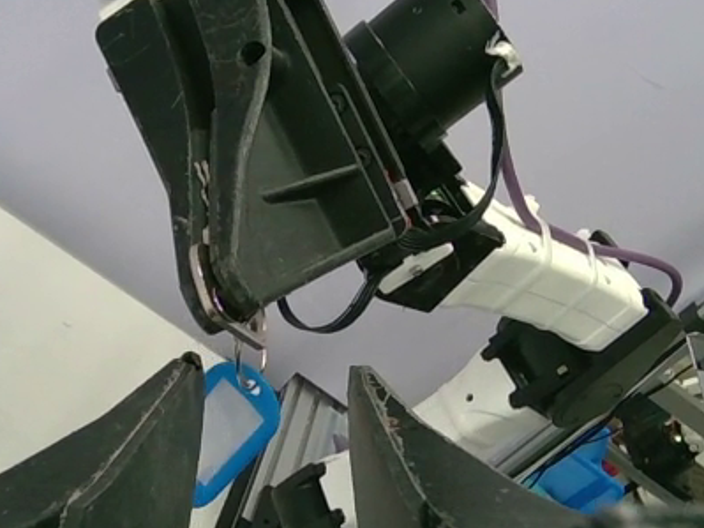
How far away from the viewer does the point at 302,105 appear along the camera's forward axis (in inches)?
8.27

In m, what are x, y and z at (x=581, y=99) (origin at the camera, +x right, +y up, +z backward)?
(0.234, 0.168, -0.740)

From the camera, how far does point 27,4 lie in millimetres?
769

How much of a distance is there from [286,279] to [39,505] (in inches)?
3.90

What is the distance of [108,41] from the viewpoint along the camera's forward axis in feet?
0.69

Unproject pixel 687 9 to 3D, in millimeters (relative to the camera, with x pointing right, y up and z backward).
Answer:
(318, 241, -695)

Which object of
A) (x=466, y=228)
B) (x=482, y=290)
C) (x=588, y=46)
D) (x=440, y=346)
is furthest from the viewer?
(x=440, y=346)

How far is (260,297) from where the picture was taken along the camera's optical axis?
0.15 metres

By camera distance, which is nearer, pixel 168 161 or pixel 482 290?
pixel 168 161

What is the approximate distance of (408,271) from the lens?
33.8 centimetres

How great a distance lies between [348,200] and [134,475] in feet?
0.44

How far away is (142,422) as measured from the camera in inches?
4.00

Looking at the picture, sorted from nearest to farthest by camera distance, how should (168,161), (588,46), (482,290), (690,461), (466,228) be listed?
(168,161) → (466,228) → (482,290) → (588,46) → (690,461)

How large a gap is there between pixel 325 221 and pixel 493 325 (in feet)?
2.31

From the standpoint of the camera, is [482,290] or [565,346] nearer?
[482,290]

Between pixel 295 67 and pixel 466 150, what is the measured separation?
58.5 centimetres

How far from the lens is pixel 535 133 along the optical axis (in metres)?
0.76

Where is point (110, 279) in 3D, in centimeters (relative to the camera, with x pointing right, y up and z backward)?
(-32.6, -2.1, -91.3)

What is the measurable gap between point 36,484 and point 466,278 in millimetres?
320

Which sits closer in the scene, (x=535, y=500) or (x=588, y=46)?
(x=535, y=500)

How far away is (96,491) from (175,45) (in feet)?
0.52

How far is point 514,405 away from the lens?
54.2cm

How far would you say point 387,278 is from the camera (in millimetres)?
337
